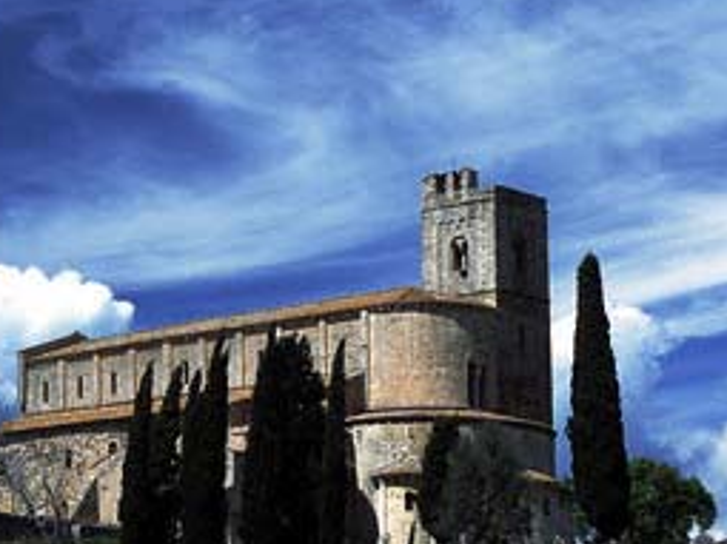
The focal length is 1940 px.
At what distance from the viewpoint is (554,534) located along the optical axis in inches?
2672

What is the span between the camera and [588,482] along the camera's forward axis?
6094cm

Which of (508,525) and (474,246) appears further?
(474,246)

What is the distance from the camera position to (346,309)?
2865 inches

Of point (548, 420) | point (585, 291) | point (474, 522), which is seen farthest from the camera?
point (548, 420)

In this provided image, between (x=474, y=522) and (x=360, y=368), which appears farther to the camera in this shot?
(x=360, y=368)

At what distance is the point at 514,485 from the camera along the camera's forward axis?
47642mm

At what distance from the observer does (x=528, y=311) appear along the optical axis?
7717cm

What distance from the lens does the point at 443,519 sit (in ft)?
155

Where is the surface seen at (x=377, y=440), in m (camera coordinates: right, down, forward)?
(0.50, 5.91, 68.01)

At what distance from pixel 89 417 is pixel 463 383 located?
15.3m

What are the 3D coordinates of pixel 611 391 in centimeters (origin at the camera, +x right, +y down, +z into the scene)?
(786, 380, 6177)

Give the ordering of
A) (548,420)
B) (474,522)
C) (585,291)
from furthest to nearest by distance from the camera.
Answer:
(548,420), (585,291), (474,522)

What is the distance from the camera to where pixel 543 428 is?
71.5m

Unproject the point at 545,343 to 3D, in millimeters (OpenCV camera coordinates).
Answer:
(7242, 2839, 77308)

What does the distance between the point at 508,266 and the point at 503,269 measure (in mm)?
476

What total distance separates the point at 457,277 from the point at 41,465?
18.2 meters

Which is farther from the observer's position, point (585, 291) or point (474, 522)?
point (585, 291)

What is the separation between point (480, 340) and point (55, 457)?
57.8 feet

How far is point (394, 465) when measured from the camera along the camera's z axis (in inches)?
2636

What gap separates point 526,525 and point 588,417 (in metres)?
10.3

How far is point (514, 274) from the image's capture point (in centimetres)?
7698

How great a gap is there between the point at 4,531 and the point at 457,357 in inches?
767
